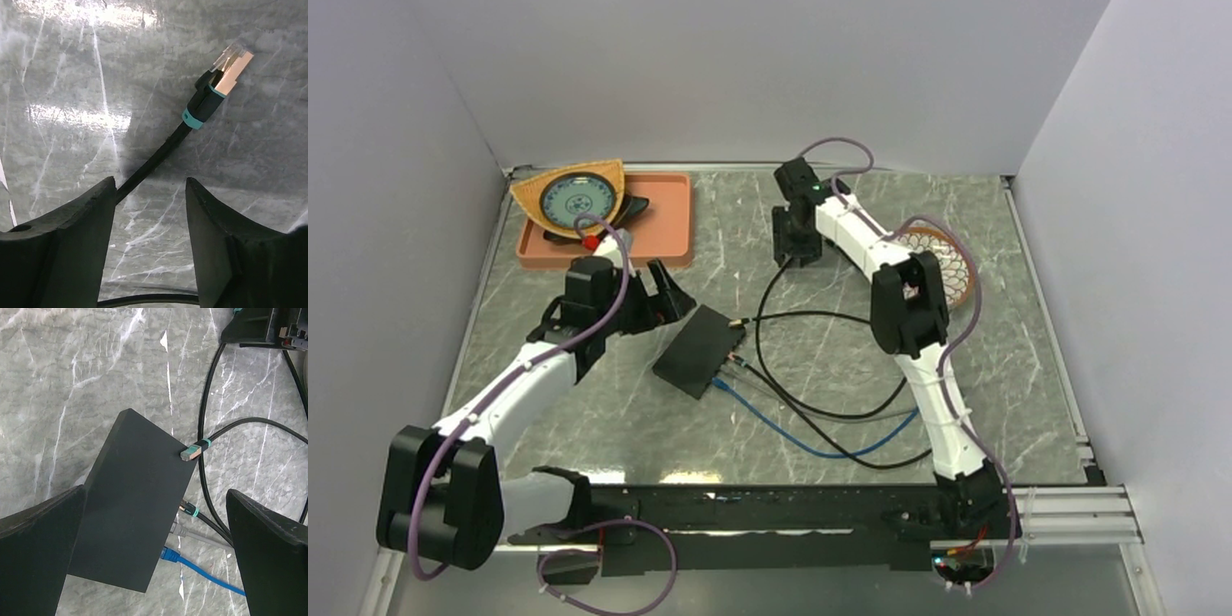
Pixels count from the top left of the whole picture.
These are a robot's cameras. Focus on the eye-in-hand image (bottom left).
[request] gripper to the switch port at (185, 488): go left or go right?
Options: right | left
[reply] right
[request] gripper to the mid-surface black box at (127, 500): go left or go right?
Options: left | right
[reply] left
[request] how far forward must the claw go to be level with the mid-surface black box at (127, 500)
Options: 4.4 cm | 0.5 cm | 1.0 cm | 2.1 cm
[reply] 4.4 cm
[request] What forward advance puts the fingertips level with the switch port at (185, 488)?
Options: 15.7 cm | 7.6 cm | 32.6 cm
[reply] 7.6 cm
